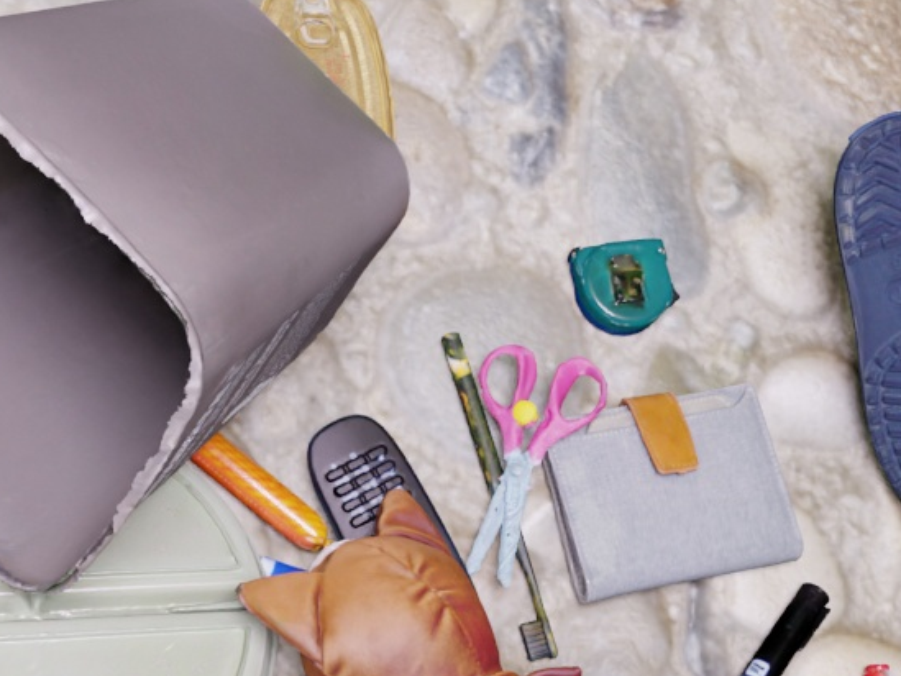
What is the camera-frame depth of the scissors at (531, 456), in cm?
78.9
